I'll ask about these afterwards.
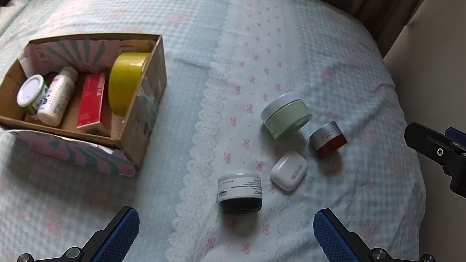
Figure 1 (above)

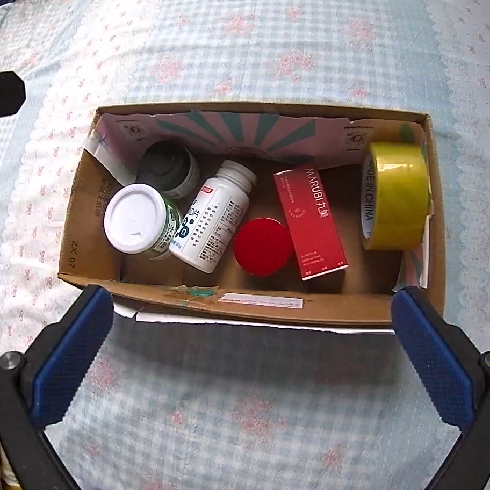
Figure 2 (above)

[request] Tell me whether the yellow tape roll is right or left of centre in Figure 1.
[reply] Left.
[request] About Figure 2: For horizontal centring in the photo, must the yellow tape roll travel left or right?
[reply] Left.
